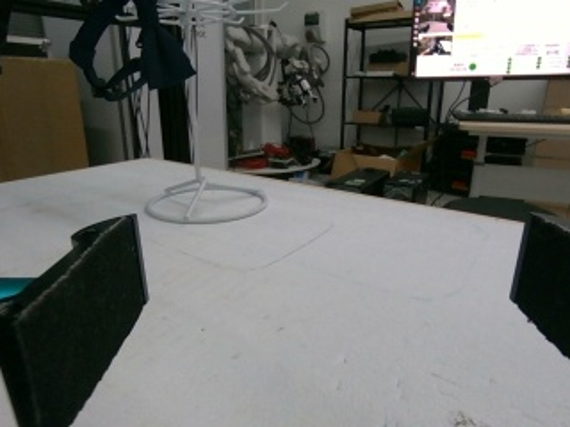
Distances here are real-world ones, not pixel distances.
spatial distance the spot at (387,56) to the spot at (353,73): 0.29 m.
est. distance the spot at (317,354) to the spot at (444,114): 3.13 m.
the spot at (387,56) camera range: 3.00 m.
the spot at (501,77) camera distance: 1.52 m.
